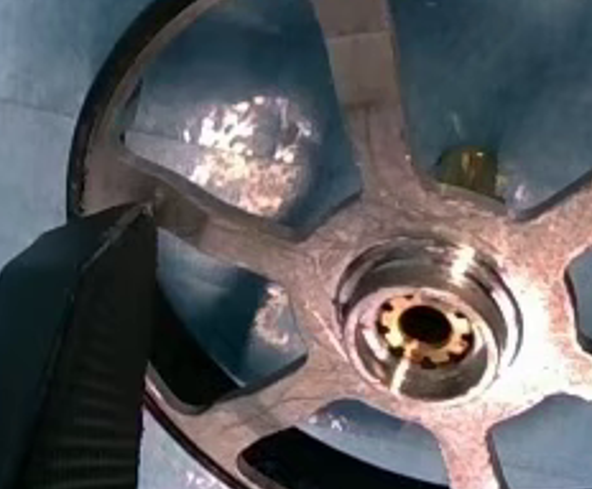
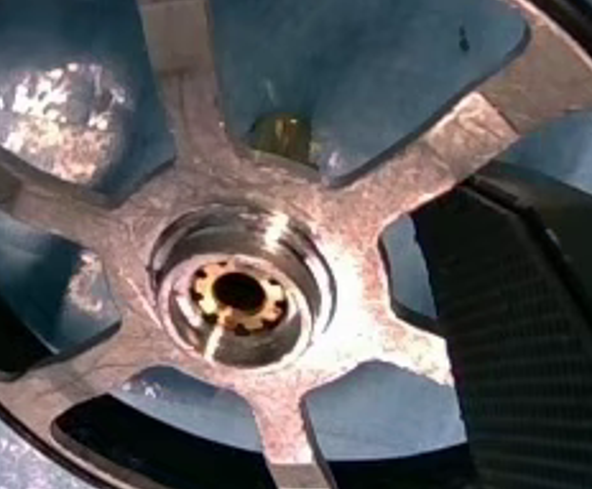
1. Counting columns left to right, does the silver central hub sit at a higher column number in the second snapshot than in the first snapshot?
No.
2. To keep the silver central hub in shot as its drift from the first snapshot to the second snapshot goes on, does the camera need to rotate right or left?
Left.
